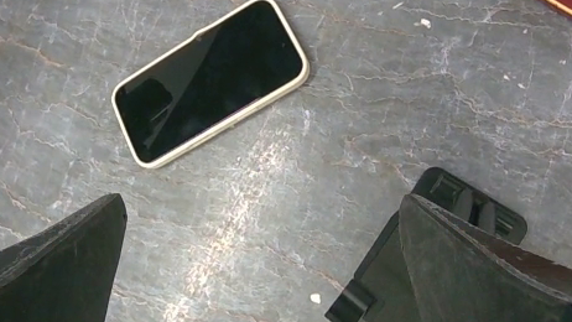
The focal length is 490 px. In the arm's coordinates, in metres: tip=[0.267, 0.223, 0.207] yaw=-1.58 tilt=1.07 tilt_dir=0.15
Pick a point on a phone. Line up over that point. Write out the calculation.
Phone: pixel (240, 62)
Where the gripper would land: (346, 216)
Gap right in the picture: about -0.070 m
Gap up in the picture: about 0.112 m
Picture right, in the arm's axes = (cos(yaw), sin(yaw)) = (cos(-1.58), sin(-1.58)) = (-0.009, -1.000)
Picture up, in the arm's axes = (-sin(yaw), cos(yaw)) = (1.000, -0.009)
Move = gap right * picture right + gap up * picture up = -0.070 * (-0.009, -1.000) + 0.112 * (1.000, -0.009) = (0.113, 0.069) m
New position = tip + move = (0.267, 0.223) + (0.113, 0.069) = (0.380, 0.292) m
Distance to move = sqrt(0.113^2 + 0.069^2) = 0.132 m
Lined up before the move (within 0.02 m)? 0.132 >= 0.02, so no
